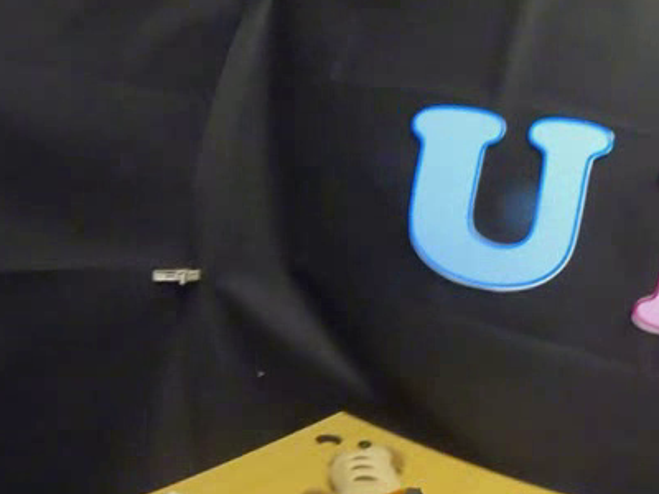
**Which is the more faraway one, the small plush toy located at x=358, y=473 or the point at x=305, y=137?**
the point at x=305, y=137

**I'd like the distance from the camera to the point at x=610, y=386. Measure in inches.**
approx. 28.1 inches

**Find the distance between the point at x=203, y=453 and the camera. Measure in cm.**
approx. 117.4 centimetres

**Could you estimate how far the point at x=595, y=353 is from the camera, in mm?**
approx. 729 millimetres

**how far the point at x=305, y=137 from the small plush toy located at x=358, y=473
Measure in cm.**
approx. 75.1 centimetres

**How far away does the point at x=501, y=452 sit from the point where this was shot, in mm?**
approx. 850 millimetres

